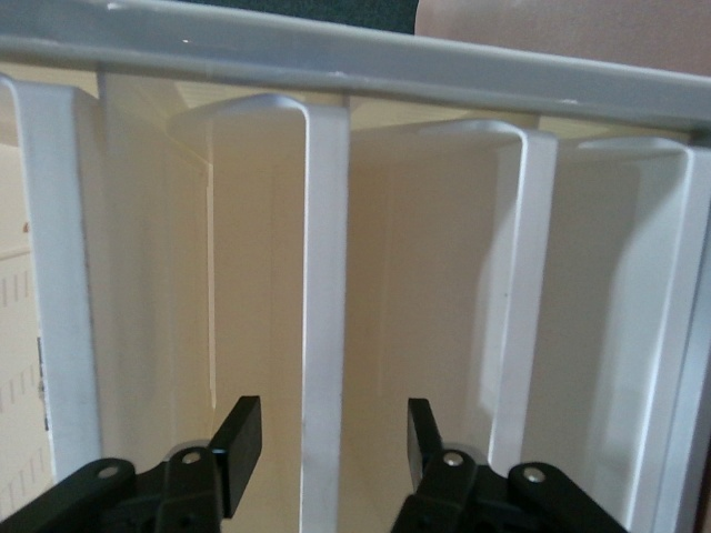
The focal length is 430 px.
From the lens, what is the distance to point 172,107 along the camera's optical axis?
13.5 cm

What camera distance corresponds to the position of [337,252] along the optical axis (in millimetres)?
120

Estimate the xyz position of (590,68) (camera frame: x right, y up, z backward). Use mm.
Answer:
(66, 58, -121)

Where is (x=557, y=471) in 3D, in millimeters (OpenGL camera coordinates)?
(51, -51, -109)

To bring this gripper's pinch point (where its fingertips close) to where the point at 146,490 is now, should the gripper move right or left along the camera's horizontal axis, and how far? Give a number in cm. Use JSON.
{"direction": "left", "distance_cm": 4.3}

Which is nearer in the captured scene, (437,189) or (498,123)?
(498,123)

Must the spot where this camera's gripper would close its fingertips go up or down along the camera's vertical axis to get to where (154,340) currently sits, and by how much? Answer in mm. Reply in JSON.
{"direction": "up", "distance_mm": 37}

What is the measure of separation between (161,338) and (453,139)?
13.1 cm

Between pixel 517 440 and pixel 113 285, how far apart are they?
0.446 ft

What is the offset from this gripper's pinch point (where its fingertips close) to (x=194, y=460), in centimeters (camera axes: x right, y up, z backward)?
(-3.3, 1.2, 5.1)

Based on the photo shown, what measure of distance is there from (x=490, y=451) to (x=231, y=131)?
14.8 centimetres

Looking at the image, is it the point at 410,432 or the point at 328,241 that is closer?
the point at 328,241

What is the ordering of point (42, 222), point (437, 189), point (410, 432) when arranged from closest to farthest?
point (42, 222) < point (410, 432) < point (437, 189)

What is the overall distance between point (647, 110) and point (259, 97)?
0.116 meters

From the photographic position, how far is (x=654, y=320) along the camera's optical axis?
0.546 feet

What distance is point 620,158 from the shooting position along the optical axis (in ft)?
0.565

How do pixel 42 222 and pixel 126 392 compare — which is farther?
pixel 126 392

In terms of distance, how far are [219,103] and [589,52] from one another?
0.210 m

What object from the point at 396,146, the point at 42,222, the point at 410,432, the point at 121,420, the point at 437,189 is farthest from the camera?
the point at 437,189

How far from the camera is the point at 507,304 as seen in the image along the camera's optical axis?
0.459 ft

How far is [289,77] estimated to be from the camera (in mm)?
107

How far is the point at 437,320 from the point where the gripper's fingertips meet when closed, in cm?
7.3

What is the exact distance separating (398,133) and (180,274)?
12.3 cm

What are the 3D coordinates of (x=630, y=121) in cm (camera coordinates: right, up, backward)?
(8.8, 4.8, -13.8)

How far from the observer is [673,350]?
16.1cm

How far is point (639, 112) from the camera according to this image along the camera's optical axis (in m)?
0.131

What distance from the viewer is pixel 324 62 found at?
10.5cm
